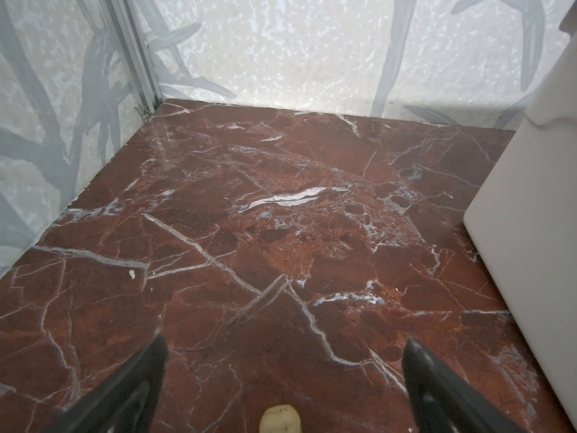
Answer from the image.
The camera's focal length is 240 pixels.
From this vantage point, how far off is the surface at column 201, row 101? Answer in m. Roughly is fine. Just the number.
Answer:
0.39
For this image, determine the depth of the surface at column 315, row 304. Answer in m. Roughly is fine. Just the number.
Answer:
0.19
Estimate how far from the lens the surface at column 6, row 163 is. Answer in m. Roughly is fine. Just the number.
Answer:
0.24
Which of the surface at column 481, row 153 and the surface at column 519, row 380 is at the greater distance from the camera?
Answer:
surface at column 481, row 153
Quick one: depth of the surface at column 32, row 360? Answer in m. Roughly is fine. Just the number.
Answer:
0.15
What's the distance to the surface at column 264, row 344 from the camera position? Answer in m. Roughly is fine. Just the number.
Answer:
0.17
